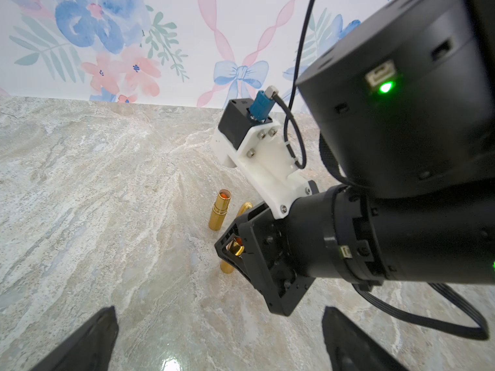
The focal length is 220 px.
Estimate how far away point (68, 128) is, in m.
0.37
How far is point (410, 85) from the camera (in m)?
0.07
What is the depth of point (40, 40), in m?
0.38
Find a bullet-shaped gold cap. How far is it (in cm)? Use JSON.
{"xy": [221, 205], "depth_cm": 26.7}
